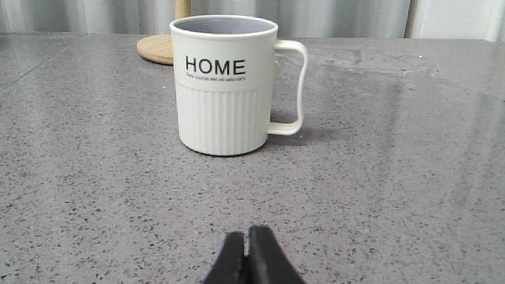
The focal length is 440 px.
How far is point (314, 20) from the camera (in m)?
0.799
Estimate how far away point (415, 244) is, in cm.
25.9
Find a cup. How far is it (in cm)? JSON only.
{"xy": [223, 53], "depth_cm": 30.9}
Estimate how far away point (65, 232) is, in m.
0.259
